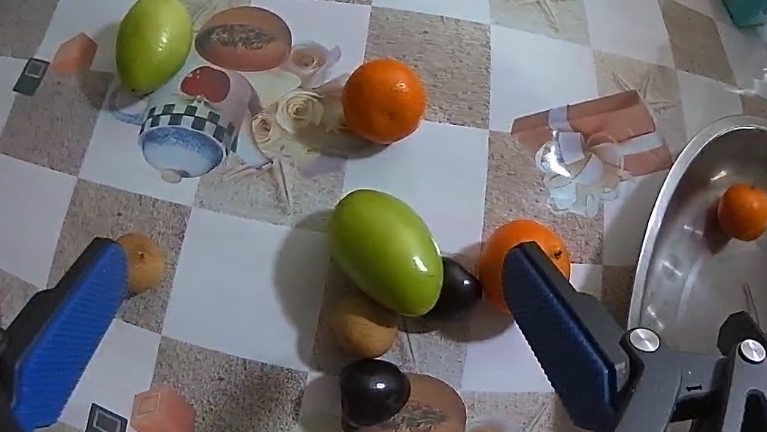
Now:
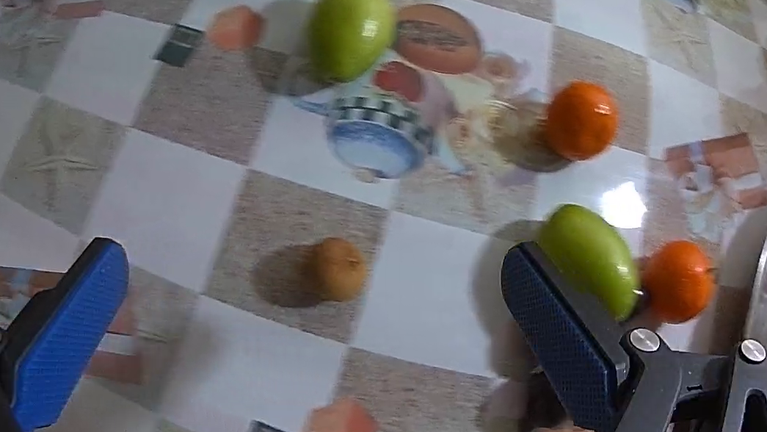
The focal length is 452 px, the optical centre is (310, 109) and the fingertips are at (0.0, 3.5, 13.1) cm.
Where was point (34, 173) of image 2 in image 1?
out of view
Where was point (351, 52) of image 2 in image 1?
[143, 64]
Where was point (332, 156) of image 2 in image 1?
[143, 160]
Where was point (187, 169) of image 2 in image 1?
[34, 183]
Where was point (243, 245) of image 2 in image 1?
[74, 246]
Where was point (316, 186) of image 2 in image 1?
[130, 189]
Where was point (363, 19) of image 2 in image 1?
[155, 32]
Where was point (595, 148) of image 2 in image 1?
[396, 128]
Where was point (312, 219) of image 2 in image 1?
[127, 219]
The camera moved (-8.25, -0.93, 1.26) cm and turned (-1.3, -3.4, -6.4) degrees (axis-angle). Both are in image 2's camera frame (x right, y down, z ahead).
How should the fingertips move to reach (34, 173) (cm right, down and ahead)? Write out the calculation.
In image 1: out of view, so can't triangulate
Estimated depth ~ 20.8 cm
Right of the camera ~ -14.9 cm
Down from the camera ~ 3.4 cm
From the fingertips = (right, down, depth) - fingertips = (-14.9, 3.4, 20.8) - (0.0, 3.5, 13.1) = (-14.9, -0.1, 7.7) cm
Between the fingers? no
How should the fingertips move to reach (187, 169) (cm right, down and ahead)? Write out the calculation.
In image 1: (34, 183)
Lens distortion: too large to triangulate
Estimated depth ~ 20.6 cm
Right of the camera ~ -5.8 cm
Down from the camera ~ 2.8 cm
From the fingertips = (right, down, depth) - fingertips = (-5.8, 2.8, 20.6) - (0.0, 3.5, 13.1) = (-5.8, -0.7, 7.5) cm
Between the fingers? no
